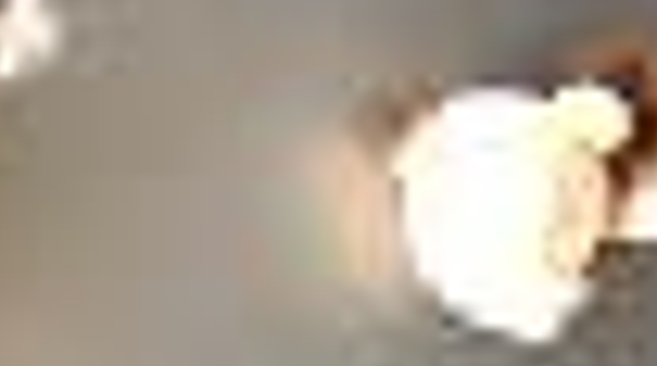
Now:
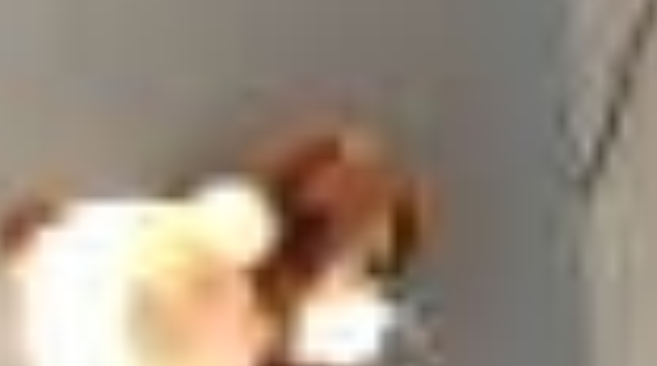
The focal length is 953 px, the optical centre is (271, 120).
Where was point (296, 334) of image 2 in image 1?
[627, 215]
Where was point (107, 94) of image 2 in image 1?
[447, 18]
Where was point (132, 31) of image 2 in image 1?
out of view
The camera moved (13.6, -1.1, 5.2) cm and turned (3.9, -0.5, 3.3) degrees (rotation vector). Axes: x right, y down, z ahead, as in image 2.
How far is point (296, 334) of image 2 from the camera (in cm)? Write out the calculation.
Match in image 1: (627, 215)
Lens distortion: too large to triangulate
Estimated depth ≈ 31.0 cm
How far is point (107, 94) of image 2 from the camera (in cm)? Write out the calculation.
Match in image 1: (447, 18)
Lens distortion: small
Corrected for the turn = (447, 18) rotated by (-3.9, 0.5, -3.3) degrees = (450, 73)
Disparity in x = 450 − 107 = 343 px
Pixels from centre = 450 − 271 = 179 px
Depth = (focal length × move right − pixels from centre × move ahead) ÷ disparity = (953 × 13.6 − 179 × 5.2) ÷ 343 = (12960.8 − 930.8) ÷ 343 = 12030 ÷ 343 = 35.1 cm
